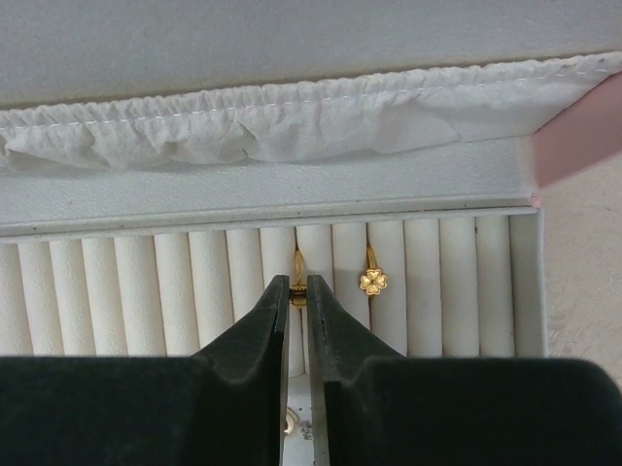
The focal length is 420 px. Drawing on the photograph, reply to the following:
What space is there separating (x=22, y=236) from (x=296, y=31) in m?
0.132

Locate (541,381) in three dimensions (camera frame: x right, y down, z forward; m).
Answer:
(0.018, 0.011, 0.033)

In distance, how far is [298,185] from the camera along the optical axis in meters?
0.144

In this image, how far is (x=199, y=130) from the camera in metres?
0.103

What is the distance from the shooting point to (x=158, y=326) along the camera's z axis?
0.160 m

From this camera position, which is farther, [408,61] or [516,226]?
[516,226]

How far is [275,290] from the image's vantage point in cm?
12.3

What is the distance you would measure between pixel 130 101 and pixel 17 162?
0.147 feet

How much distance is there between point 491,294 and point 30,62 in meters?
0.154

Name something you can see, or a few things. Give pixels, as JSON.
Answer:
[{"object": "clover ring", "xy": [373, 282]}, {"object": "ring rolls", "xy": [125, 291]}, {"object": "gold ring", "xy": [298, 277]}]

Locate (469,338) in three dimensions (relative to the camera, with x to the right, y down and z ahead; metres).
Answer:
(0.059, 0.039, 0.158)

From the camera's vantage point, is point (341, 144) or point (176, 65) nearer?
point (176, 65)

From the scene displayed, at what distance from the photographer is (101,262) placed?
15.9cm

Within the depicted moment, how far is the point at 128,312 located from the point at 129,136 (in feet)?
0.264

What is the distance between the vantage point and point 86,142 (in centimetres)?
10.6

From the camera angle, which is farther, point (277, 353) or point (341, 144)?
point (341, 144)

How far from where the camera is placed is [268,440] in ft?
0.232

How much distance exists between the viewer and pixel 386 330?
0.520 ft
